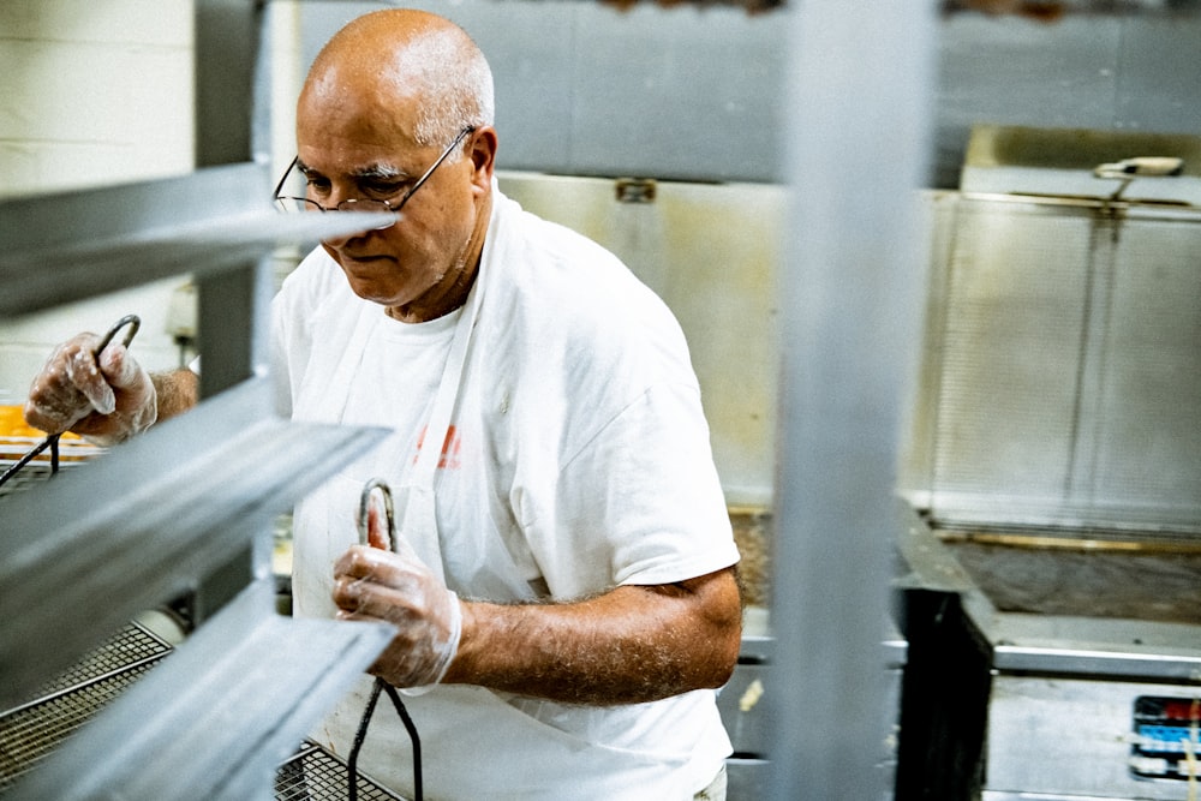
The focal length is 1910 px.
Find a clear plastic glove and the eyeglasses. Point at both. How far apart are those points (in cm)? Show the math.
Clear plastic glove: at (401, 609), depth ≈ 157.1 cm
Eyeglasses: at (359, 202), depth ≈ 180.9 cm
Difference in the image plane ≈ 36.6 cm
Depth difference = 180.9 - 157.1 = 23.8 cm
Straight-line distance = √(difference in the image plane² + depth difference²) = √(36.6² + 23.8²) = 43.7 cm
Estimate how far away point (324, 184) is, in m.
1.818
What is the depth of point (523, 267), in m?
1.959
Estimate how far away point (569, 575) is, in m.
1.898
